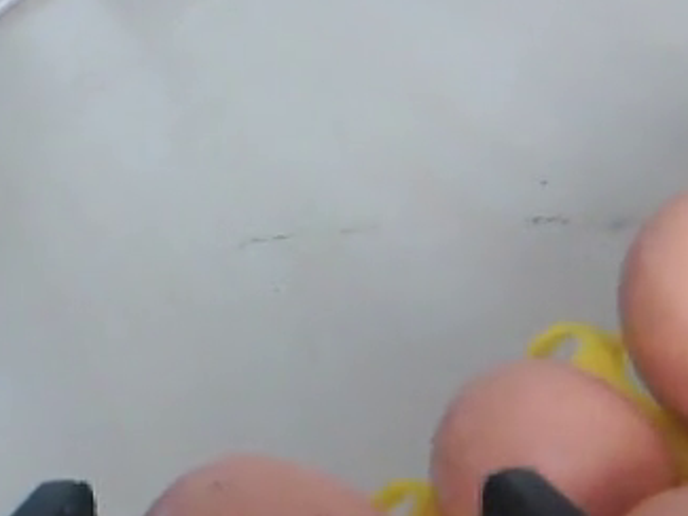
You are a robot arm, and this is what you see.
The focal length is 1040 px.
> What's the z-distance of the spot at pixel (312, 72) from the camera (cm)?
approx. 49.0cm
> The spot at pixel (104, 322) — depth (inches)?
approx. 17.0in
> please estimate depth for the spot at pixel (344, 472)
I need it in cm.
approx. 29.9cm
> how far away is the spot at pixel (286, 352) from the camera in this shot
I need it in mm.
approx. 352mm
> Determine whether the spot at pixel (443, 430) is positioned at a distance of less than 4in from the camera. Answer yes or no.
no
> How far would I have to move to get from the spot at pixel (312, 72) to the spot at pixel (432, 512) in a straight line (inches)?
approx. 12.4in
